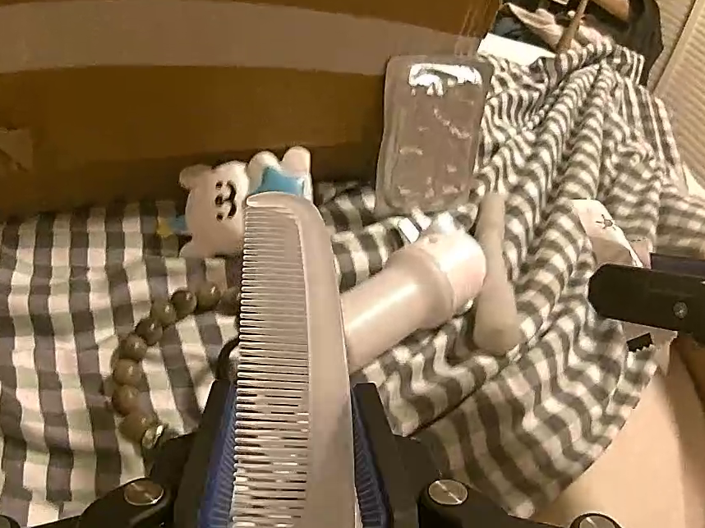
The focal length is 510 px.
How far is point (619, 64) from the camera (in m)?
0.489
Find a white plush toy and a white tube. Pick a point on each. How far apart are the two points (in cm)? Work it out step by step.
White plush toy: pixel (221, 201), depth ≈ 22.8 cm
White tube: pixel (418, 283), depth ≈ 22.5 cm
Gap in the image plane ≈ 9.7 cm
Depth gap = 22.8 - 22.5 = 0.3 cm
Straight-line distance = √(gap in the image plane² + depth gap²) = √(9.7² + 0.3²) = 9.7 cm
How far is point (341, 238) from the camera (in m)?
0.263
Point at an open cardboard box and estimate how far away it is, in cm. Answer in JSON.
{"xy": [195, 36], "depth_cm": 19.1}
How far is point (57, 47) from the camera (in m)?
0.171
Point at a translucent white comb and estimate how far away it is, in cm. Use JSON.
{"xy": [291, 365], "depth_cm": 12.1}
